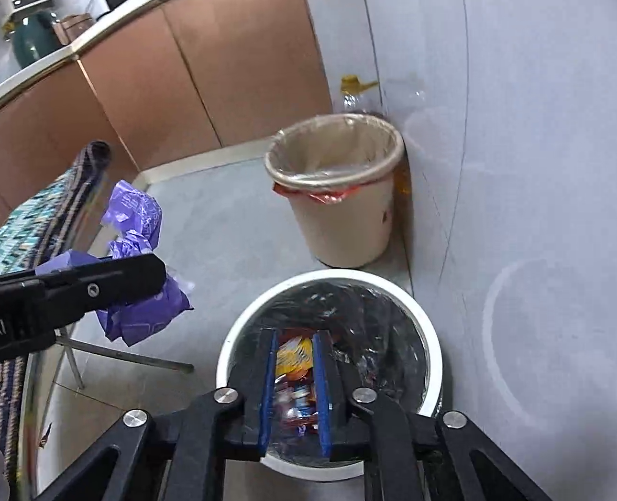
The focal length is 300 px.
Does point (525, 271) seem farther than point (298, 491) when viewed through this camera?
No

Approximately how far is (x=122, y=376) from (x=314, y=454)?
594 millimetres

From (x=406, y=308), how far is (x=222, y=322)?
1.548 ft

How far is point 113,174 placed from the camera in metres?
0.986

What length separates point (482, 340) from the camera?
0.699 ft

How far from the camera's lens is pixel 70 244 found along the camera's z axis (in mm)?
210

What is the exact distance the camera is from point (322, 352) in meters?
0.097

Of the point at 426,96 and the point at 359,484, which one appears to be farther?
the point at 359,484

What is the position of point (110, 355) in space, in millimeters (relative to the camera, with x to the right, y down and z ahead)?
(-392, 206, 461)

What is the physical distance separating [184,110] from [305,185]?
0.758 metres

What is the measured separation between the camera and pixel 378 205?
1.724 ft

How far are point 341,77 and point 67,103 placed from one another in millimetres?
962

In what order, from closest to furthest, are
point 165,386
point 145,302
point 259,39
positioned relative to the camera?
point 145,302
point 165,386
point 259,39

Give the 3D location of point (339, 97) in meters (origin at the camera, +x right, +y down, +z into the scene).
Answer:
(0.086, -0.410, 0.714)

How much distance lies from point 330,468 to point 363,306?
20.1 centimetres

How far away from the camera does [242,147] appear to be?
41.81 inches

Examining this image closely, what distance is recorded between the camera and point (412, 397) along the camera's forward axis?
290 mm

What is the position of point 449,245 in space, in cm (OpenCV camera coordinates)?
(16.0, -0.7, 30.9)

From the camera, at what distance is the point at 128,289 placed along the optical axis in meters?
0.100

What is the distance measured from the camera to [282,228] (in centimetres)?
81.6

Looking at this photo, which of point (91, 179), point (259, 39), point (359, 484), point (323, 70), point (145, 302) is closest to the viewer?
point (145, 302)

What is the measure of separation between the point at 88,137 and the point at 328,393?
1.227 meters
